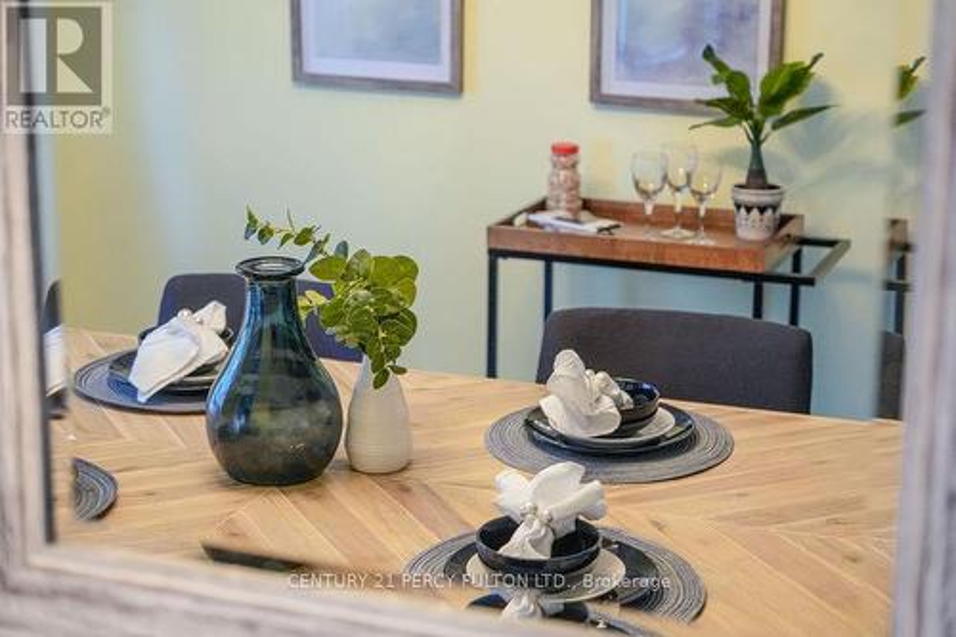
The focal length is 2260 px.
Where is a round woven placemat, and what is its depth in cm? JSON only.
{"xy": [654, 601], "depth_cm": 277.4}
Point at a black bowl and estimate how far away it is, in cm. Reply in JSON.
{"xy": [538, 569], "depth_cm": 274.7}
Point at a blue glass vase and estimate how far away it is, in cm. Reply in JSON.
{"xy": [272, 389], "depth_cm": 325.2}
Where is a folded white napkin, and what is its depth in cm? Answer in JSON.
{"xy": [545, 505], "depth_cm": 290.3}
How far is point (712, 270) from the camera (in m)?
4.229
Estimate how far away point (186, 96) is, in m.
3.712
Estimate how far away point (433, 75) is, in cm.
419.0
